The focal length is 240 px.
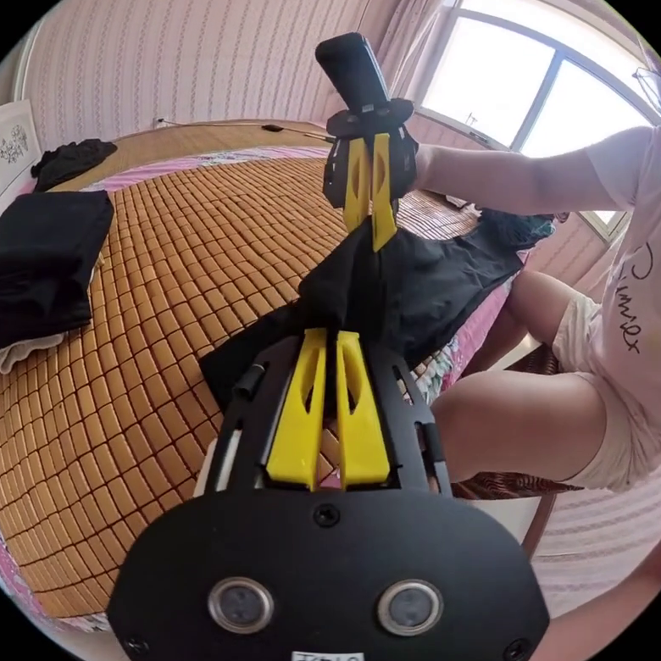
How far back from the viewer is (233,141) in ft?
3.018

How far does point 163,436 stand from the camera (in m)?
0.221

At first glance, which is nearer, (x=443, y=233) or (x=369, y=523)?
(x=369, y=523)

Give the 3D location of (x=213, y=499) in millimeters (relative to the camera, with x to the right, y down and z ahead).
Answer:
(-30, 43, 48)

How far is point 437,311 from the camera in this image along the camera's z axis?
0.434m

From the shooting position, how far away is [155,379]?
254mm

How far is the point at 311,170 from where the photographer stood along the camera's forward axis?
794 mm

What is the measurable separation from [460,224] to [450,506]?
1.088m

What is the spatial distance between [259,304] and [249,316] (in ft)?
0.091

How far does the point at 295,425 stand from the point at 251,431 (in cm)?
1.4

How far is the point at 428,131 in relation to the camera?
1657mm

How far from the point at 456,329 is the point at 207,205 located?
2.116 ft

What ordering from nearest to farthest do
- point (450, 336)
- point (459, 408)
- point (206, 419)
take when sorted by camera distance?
point (206, 419) → point (459, 408) → point (450, 336)

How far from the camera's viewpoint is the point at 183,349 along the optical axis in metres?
0.288

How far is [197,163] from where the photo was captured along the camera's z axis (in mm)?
678

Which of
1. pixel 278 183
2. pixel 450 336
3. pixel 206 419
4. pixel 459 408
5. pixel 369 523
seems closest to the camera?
pixel 369 523

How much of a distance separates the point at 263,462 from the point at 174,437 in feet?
0.798

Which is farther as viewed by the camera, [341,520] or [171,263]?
[171,263]

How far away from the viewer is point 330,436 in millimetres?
259

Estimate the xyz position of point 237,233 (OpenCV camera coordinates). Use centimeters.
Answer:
(-19.7, -20.5, 46.0)

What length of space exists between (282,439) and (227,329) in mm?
287

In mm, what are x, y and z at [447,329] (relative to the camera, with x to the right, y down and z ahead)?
(224, -2, 423)

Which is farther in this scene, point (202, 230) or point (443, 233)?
point (443, 233)
